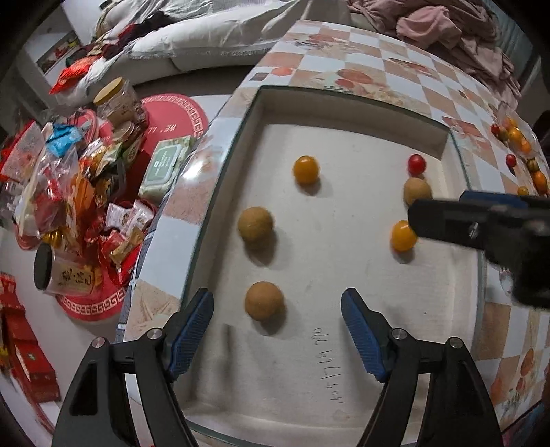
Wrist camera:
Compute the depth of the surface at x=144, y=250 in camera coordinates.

Estimated at 16.8 cm.

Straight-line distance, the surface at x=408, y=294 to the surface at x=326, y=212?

approx 9.1 cm

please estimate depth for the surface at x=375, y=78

That's 22.2 cm.

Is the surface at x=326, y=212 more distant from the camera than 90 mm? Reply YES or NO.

YES

